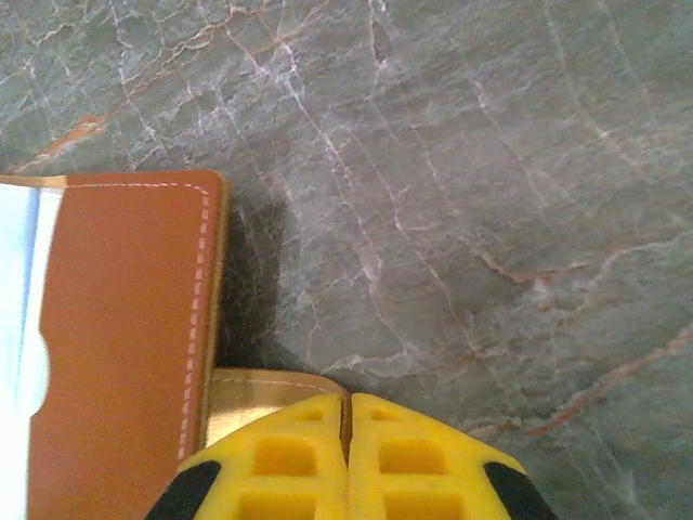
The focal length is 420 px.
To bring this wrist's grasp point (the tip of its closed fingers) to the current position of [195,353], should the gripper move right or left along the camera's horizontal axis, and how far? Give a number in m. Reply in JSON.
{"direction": "left", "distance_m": 0.032}

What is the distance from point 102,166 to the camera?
0.12 metres

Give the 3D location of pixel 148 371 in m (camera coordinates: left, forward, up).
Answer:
(0.043, 0.089, -0.024)

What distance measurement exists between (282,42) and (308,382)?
0.08 metres

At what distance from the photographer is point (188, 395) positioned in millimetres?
85

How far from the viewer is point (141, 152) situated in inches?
4.52

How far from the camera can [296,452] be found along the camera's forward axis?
7.1 centimetres

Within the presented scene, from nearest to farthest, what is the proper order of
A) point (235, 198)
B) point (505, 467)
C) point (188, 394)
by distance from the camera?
point (505, 467) → point (188, 394) → point (235, 198)

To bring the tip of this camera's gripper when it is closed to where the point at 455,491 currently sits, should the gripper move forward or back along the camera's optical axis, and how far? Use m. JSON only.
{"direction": "back", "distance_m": 0.036}

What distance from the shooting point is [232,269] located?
106 mm

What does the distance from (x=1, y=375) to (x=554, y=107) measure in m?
0.15

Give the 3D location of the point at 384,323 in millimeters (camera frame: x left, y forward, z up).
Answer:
(-8, 94, -15)

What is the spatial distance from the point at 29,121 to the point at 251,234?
84mm

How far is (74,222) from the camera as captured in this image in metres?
0.10

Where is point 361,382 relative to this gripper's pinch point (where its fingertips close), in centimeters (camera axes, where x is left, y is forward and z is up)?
(-0.2, 0.3, 0.7)

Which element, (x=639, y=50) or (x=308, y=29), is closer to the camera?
(x=639, y=50)

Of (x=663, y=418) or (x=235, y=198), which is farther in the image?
(x=235, y=198)

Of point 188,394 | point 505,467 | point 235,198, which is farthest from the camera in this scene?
point 235,198

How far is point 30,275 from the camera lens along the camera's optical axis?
10.9 centimetres

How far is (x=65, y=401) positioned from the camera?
0.10 m

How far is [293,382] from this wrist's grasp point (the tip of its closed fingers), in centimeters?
1.5

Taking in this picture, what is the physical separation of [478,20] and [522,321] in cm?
6.4

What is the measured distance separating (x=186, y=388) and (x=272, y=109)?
2.62 inches

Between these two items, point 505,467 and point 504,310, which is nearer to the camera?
point 505,467

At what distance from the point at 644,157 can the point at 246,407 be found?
97mm

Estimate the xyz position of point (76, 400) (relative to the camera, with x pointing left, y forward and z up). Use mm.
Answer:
(64, 98, -34)

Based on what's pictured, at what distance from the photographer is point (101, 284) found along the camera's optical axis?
9.7cm
